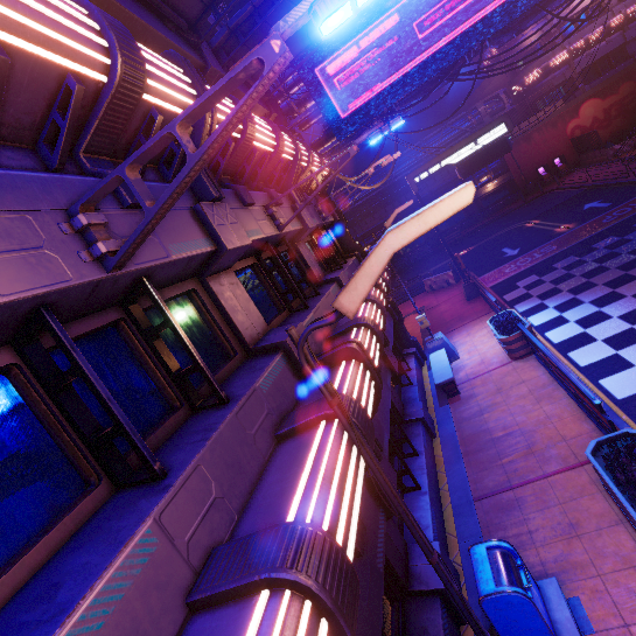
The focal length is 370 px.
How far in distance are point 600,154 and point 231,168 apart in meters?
38.2

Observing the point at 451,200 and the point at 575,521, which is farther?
the point at 575,521

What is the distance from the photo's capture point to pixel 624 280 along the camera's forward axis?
511 inches

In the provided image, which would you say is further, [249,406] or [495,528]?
[495,528]

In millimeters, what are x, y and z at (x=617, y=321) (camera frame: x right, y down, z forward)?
(9077, 75, 11175)

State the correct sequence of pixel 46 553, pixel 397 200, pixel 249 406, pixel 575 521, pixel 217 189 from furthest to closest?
1. pixel 397 200
2. pixel 575 521
3. pixel 217 189
4. pixel 249 406
5. pixel 46 553

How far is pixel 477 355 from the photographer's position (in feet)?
45.3

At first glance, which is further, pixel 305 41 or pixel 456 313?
pixel 456 313

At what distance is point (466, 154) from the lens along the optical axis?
1773cm

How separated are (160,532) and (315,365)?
1666mm

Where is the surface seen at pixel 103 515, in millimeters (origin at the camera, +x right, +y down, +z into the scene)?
(-1539, 1405, 2786)

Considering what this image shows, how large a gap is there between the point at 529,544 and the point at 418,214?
22.7 feet

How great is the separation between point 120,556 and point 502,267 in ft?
77.2

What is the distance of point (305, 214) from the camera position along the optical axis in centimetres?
1012

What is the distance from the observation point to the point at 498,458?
8878 mm

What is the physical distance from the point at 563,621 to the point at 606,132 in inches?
1757

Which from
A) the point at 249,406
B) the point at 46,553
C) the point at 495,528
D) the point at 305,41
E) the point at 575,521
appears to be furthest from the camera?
the point at 305,41

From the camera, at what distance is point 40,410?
2930mm

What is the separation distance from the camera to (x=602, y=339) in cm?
1086

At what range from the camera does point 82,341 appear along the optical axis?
359 centimetres

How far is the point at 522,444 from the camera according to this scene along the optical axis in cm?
884

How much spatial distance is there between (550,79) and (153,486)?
47762 mm

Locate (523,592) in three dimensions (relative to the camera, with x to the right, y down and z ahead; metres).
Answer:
(2.73, 3.62, 5.13)
